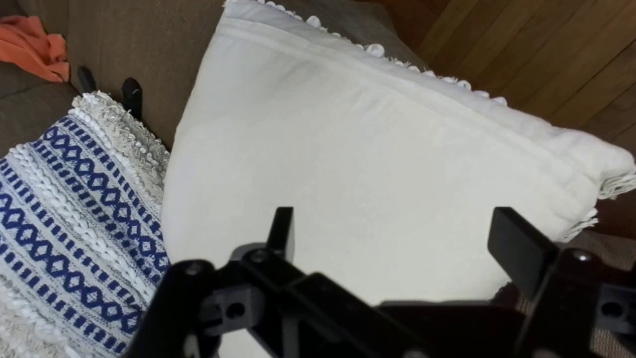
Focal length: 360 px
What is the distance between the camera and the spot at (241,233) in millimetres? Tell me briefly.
Depth: 374 mm.
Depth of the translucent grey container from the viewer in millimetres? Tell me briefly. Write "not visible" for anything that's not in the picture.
not visible
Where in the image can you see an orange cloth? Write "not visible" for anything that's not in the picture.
(35,49)
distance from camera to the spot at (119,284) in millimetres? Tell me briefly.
Depth: 644 mm.
